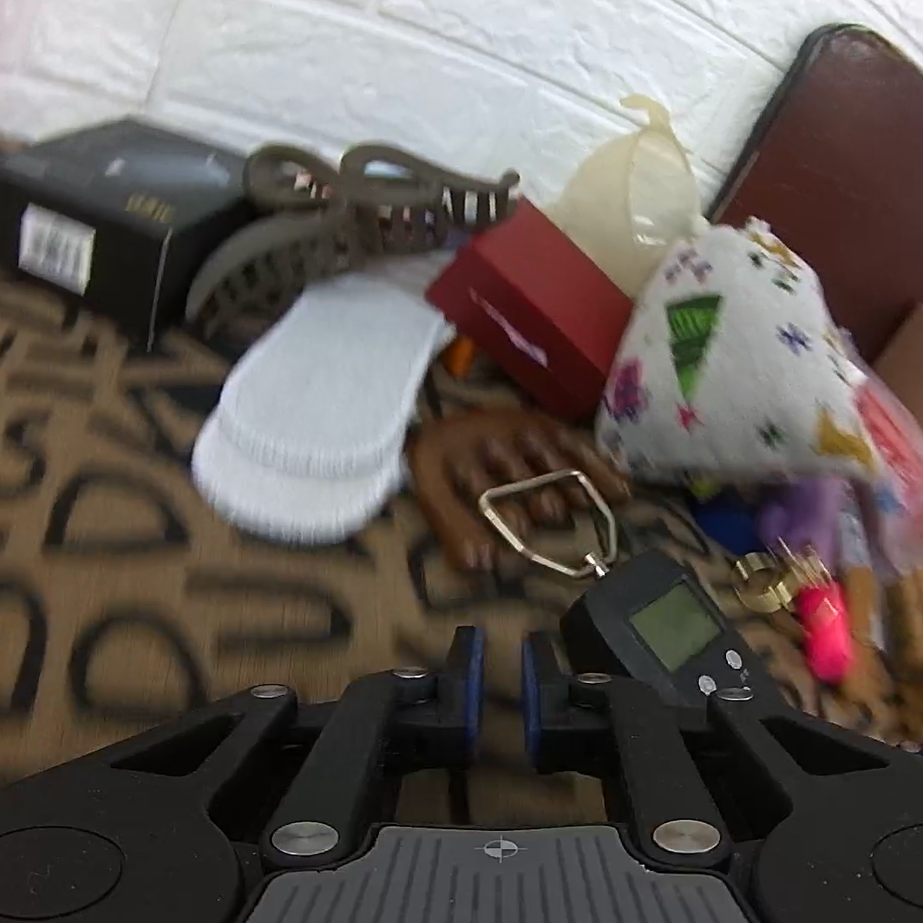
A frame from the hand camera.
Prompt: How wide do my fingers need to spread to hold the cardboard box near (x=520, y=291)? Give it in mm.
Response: 73 mm.

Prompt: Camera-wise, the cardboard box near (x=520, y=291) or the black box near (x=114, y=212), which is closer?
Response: The black box.

